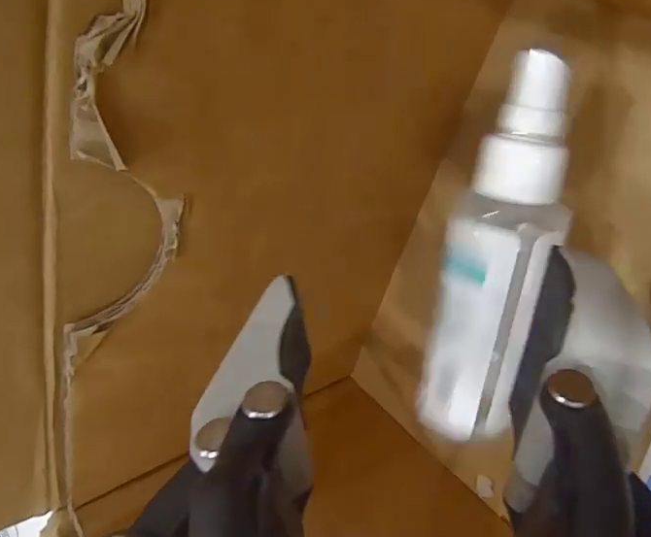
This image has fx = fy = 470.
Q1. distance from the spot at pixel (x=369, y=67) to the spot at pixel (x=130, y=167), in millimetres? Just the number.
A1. 79

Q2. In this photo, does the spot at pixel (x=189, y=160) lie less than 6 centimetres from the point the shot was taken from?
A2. No

